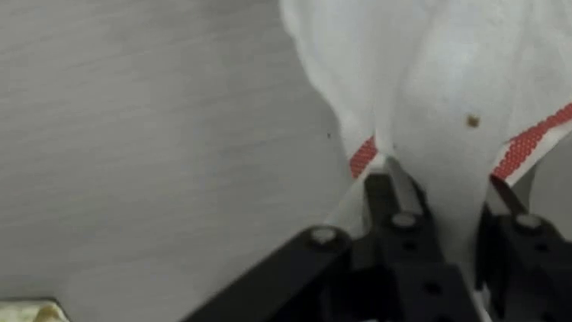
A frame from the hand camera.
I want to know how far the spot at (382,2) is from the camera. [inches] 5.9 inches, roughly.
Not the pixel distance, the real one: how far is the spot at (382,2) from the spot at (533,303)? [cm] It's about 8.6 centimetres.
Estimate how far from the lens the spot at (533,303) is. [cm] 11.0 centimetres.
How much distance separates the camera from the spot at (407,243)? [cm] 12.2 centimetres, roughly.
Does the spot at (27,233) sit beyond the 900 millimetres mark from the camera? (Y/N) N
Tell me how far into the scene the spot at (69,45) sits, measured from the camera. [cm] About 30.5 centimetres.
